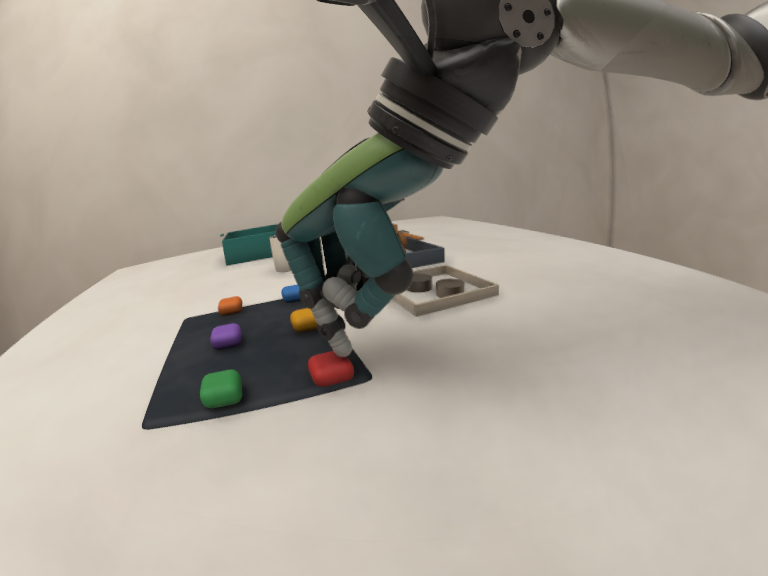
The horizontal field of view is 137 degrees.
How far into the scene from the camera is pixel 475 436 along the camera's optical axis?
0.159m

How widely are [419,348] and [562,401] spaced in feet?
0.401

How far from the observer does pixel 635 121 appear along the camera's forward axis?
4.888 feet

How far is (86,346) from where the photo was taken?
27.4 cm

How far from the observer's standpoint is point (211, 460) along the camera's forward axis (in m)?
0.144

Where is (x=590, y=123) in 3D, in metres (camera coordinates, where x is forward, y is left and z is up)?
(1.594, -1.342, 1.069)

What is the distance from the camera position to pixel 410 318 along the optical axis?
0.317m

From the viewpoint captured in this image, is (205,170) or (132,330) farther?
(205,170)

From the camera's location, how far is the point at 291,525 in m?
0.110

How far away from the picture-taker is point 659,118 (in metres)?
1.315

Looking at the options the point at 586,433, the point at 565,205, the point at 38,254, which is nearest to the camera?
the point at 586,433

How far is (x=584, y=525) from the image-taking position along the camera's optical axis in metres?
0.092

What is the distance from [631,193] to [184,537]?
253.1cm

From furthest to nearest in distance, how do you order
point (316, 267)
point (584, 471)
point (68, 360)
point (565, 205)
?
point (565, 205), point (68, 360), point (316, 267), point (584, 471)

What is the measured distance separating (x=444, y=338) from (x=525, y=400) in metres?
0.102

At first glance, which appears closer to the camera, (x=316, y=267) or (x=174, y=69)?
(x=316, y=267)

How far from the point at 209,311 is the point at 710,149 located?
241.4 cm

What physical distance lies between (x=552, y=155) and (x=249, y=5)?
1.636 metres

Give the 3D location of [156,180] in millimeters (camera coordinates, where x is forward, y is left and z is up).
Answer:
(858, 773, 365)

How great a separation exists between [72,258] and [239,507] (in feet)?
4.166

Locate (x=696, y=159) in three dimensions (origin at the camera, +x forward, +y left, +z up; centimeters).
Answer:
(116.8, -189.3, 77.9)

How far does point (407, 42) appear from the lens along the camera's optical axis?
0.093 meters
